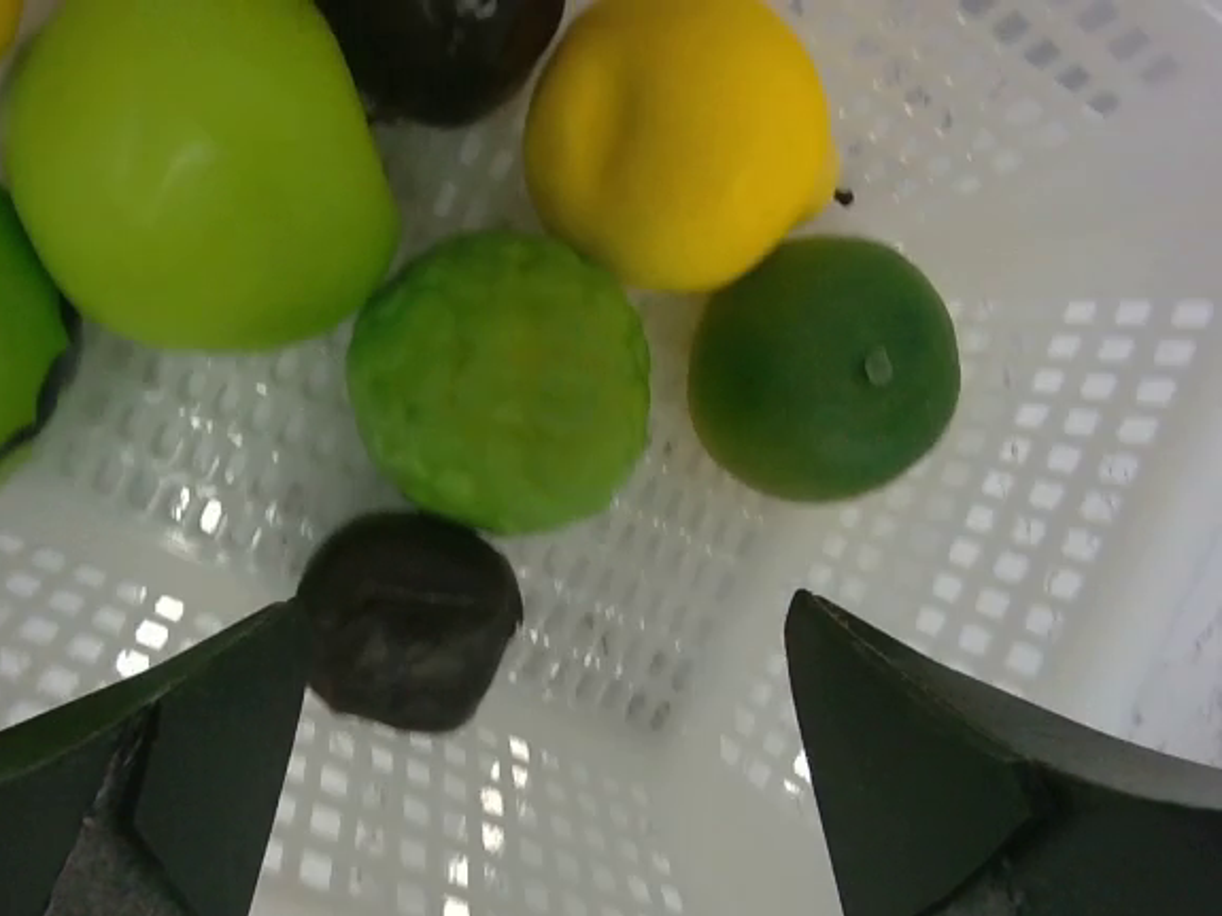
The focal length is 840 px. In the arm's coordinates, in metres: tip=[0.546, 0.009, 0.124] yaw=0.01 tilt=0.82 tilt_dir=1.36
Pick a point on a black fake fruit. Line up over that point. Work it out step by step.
Black fake fruit: at (411, 604)
Going straight down, the gripper lands at: (497, 574)
Offset right in the image ≈ -0.021 m
Offset up in the image ≈ -0.006 m
Image right, in the arm's axes = (cos(yaw), sin(yaw)) = (cos(0.01), sin(0.01)) = (1.000, 0.010)
Image up, in the arm's axes = (-sin(yaw), cos(yaw)) = (-0.010, 1.000)
Move = offset right × image right + offset up × image up = -0.021 × (1.000, 0.010) + (-0.006) × (-0.010, 1.000) = (-0.021, -0.006) m
Goal = tip + move = (0.546, 0.009) + (-0.021, -0.006) = (0.525, 0.003) m
Distance to move = √((-0.021)² + (-0.006)²) = 0.022 m
Lined up already (within 0.02 m)? 0.022 ≥ 0.02, so no
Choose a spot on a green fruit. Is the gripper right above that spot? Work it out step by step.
Green fruit: at (496, 360)
Going straight down, the gripper lands at: (497, 574)
Offset right in the image ≈ -0.004 m
Offset up in the image ≈ 0.049 m
Image right, in the arm's axes = (cos(yaw), sin(yaw)) = (cos(0.01), sin(0.01)) = (1.000, 0.010)
Image up, in the arm's axes = (-sin(yaw), cos(yaw)) = (-0.010, 1.000)
Move = offset right × image right + offset up × image up = -0.004 × (1.000, 0.010) + 0.049 × (-0.010, 1.000) = (-0.004, 0.049) m
Goal = tip + move = (0.546, 0.009) + (-0.004, 0.049) = (0.542, 0.058) m
Distance to move = √((-0.004)² + 0.049²) = 0.049 m
Lined up (within 0.02 m)? 0.049 ≥ 0.02, so no
